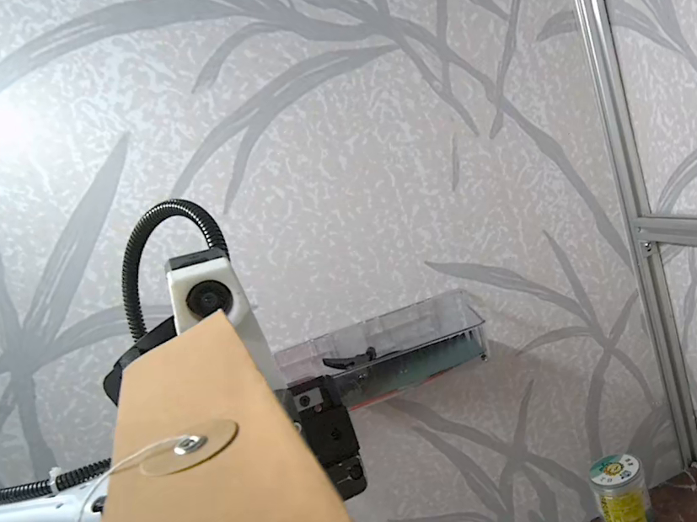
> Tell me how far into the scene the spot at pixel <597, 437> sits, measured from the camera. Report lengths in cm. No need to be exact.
86 cm
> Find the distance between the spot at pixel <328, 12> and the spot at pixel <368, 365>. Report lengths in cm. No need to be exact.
43 cm
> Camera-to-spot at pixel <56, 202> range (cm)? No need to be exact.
81 cm
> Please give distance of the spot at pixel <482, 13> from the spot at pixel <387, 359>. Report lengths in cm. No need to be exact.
47 cm
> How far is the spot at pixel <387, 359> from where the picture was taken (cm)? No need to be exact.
77 cm
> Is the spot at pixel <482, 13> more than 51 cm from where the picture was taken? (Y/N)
Y
